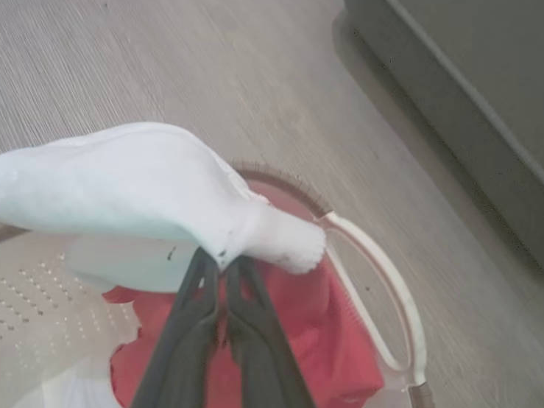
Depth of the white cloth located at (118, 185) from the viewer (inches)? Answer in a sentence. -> The camera is separated from the white cloth located at (118, 185) by 4.0 in.
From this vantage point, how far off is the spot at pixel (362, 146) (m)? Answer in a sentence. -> From the lens, the spot at pixel (362, 146) is about 0.501 m away.
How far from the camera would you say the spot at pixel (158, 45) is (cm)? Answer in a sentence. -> Seen from the camera, the spot at pixel (158, 45) lies at a depth of 46.2 cm.
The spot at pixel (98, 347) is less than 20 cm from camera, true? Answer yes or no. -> No
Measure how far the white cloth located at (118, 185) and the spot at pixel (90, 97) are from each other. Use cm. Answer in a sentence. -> The distance separating the white cloth located at (118, 185) and the spot at pixel (90, 97) is roughly 36.5 cm.
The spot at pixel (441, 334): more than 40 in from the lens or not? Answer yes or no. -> No
